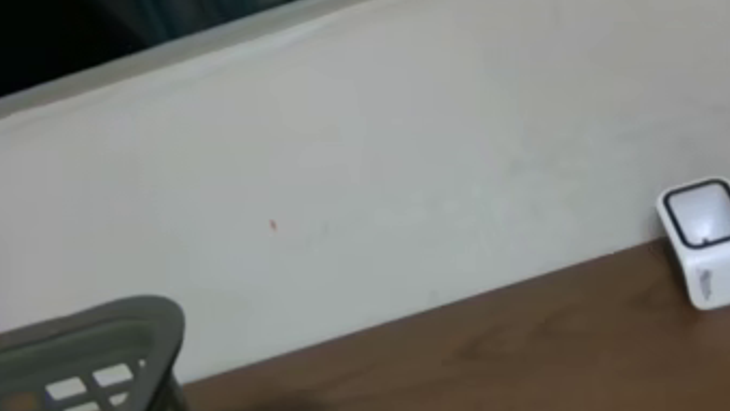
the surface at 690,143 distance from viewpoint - 28.9 inches
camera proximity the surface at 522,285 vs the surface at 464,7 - the surface at 464,7
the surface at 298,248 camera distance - 31.7 inches
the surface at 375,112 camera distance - 28.9 inches
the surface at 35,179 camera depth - 30.8 inches
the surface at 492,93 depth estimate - 28.4 inches
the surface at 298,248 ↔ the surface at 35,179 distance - 10.7 inches
